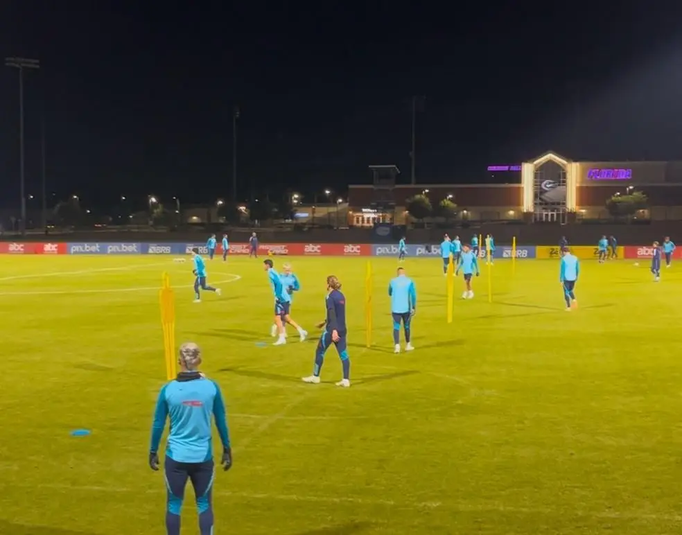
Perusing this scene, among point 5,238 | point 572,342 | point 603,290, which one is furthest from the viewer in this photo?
point 5,238

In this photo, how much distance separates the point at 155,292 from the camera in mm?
31156

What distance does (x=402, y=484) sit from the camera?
8492 millimetres

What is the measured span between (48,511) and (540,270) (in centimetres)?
4023

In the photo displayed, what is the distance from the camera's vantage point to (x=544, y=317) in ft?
75.0

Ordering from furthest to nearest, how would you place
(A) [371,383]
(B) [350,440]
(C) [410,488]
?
(A) [371,383], (B) [350,440], (C) [410,488]

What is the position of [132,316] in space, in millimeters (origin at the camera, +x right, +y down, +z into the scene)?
(-6493, 1518, 23516)

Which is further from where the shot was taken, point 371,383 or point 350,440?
point 371,383

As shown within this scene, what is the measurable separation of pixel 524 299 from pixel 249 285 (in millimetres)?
12633

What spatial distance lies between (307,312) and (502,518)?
665 inches

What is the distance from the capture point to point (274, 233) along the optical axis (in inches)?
3110

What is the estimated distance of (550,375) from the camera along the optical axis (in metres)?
14.5

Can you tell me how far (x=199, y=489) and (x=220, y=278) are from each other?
32582mm

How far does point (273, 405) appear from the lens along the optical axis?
39.9ft

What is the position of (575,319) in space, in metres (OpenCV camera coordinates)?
(6.97, 1.53, 22.48)

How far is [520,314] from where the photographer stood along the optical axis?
2372cm

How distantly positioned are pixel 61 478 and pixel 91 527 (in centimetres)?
160

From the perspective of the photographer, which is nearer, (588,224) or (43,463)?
(43,463)

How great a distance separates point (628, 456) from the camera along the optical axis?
9484 millimetres

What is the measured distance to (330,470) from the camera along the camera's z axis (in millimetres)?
9000

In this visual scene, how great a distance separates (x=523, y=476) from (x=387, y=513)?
6.48 ft

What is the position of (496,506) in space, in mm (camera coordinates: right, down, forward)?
(1614, 2477, 7852)
